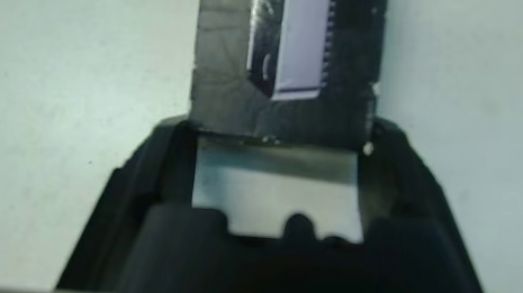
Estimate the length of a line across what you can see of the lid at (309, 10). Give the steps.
True span ≈ 5.4 cm
Endpoints: (202, 0), (383, 17)
Span in pixels = √((383 - 202)² + (17 - 0)²) = 182 px
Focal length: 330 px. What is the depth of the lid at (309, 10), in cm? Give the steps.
Depth = focal length · true span / span in pixels = 330 · 5.4 / 182 = 9.8 cm
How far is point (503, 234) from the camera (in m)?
0.13
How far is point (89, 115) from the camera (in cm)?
12.7
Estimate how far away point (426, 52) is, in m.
0.14
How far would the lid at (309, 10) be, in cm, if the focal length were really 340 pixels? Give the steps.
Depth = focal length · true span / span in pixels = 340 · 5.4 / 182 = 10.1 cm
